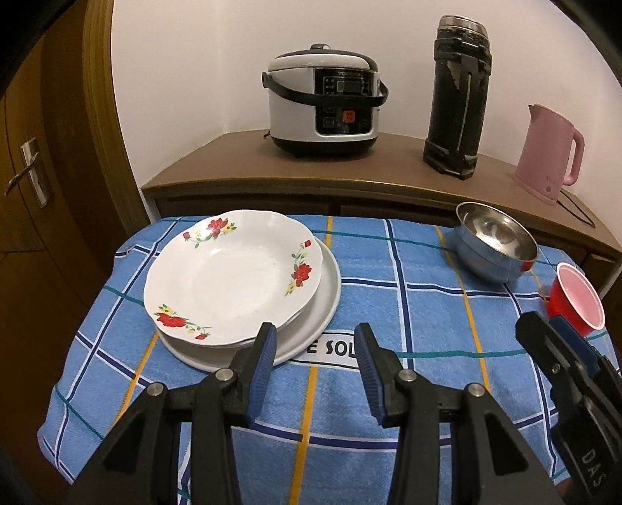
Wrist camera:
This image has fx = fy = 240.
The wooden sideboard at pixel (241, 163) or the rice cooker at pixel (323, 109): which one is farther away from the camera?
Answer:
wooden sideboard
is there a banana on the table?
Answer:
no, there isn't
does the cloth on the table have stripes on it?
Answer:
yes, it does
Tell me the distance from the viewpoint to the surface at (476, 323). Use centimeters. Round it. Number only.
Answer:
20
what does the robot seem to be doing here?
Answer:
handling dishes on a table
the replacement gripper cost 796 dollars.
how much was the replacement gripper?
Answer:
796 dollars
